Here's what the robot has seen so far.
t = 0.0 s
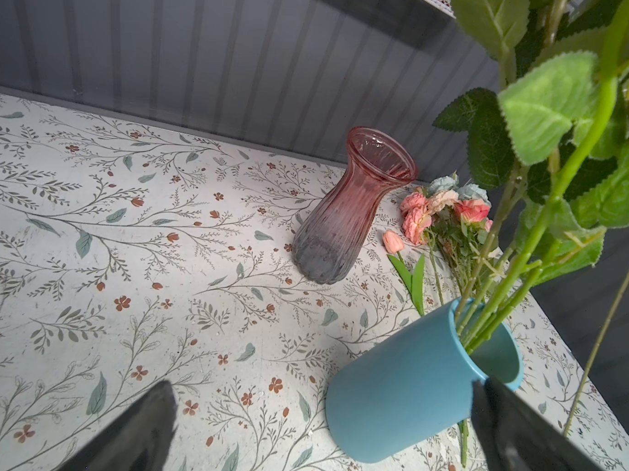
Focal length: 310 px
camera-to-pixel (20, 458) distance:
10.5 inches
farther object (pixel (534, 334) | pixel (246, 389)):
Pixel (534, 334)
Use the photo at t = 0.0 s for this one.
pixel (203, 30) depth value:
19.8 inches
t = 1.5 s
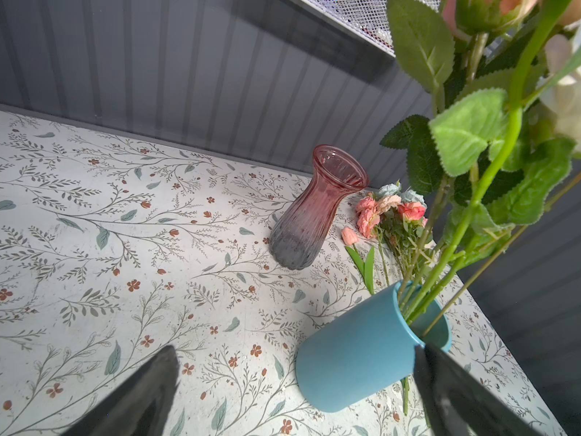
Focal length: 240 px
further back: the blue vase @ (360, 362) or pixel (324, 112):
Pixel (324, 112)
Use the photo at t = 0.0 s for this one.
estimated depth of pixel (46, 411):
11.3 inches
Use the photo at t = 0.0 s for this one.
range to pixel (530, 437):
2.7 inches
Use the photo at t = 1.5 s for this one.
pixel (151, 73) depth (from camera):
20.0 inches
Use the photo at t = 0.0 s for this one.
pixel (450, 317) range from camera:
9.4 inches
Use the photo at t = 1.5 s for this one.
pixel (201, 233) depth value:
18.0 inches
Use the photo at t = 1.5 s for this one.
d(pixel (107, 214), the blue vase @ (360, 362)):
17.0 inches
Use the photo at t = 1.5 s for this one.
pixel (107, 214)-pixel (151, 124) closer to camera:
Pixel (107, 214)
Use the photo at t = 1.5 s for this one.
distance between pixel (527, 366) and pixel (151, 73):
43.0 inches
